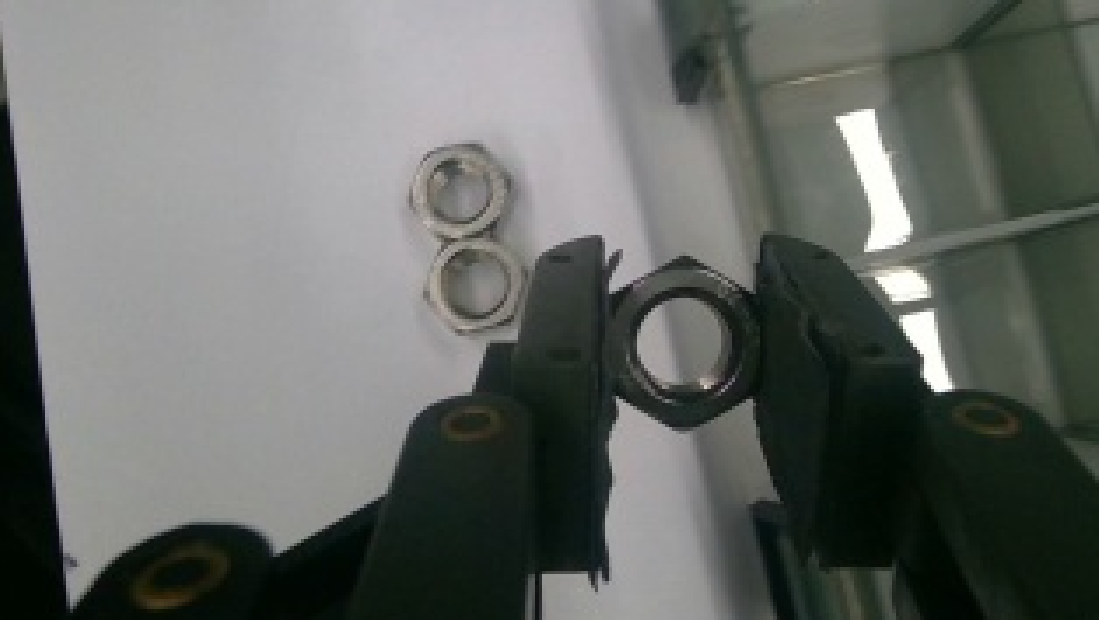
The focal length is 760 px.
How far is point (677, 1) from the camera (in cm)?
15.4
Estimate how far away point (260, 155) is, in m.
0.182
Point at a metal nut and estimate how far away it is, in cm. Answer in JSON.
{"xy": [463, 159], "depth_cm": 17.2}
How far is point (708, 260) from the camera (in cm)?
18.1
